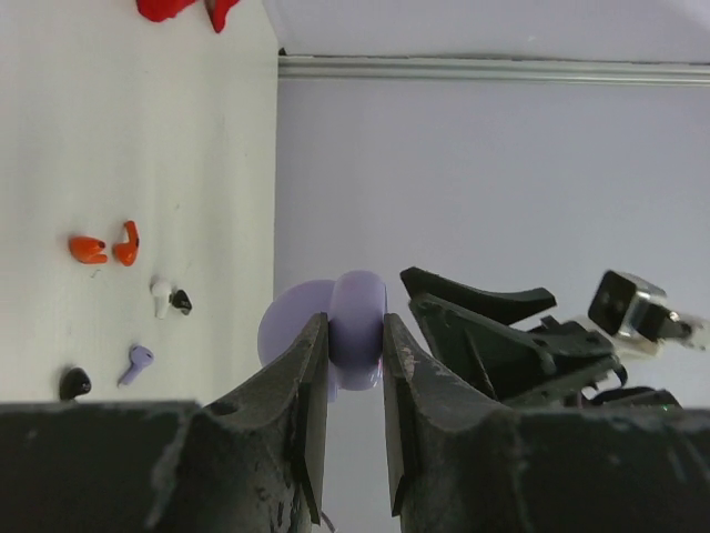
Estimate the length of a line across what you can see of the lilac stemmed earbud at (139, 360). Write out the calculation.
Real size ~ 2.3 cm
Edges: (132, 380), (144, 348)
Size in pixels = sqrt((144 - 132)**2 + (380 - 348)**2) = 34 px
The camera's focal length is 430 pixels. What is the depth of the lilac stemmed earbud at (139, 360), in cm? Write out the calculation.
Distance from the camera = focal length * real size / size in pixels = 430 * 2.3 / 34 = 29.1 cm
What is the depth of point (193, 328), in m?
0.414
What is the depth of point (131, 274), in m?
0.302
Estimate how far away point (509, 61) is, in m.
0.795
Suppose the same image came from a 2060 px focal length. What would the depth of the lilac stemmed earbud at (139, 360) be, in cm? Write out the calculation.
Distance from the camera = focal length * real size / size in pixels = 2060 * 2.3 / 34 = 139.4 cm
